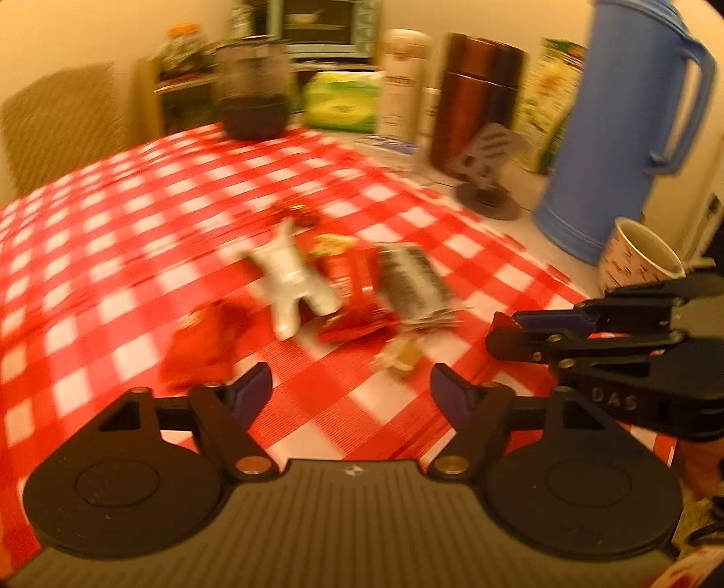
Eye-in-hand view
**Does the camera see the surface at (x=253, y=297) at a greater distance than the surface at (x=281, y=448)? True or false?**
True.

**Give me the range from the camera to the surface at (x=573, y=200). Use cm.**
The depth is 29.8 cm.

**Quick one: depth of the surface at (x=587, y=191) in cm?**
Estimated at 28.0 cm.

**Is it the surface at (x=407, y=438) or the surface at (x=140, y=163) that's closer to the camera?**
The surface at (x=407, y=438), by the look of it.

**Depth of the surface at (x=326, y=28) from the viewer in cm?**
About 99.2 cm from the camera.

